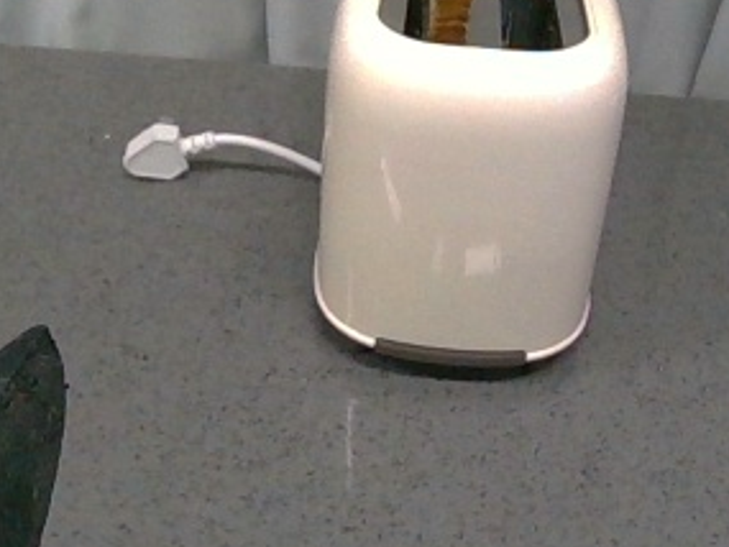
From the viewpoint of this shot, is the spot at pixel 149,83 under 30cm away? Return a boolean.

false

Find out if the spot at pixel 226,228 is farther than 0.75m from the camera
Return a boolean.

false

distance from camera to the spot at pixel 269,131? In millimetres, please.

660mm

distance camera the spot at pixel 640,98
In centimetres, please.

72.1cm

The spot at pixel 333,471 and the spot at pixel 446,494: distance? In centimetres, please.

4.9cm

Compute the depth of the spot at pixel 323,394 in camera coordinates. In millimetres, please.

482mm

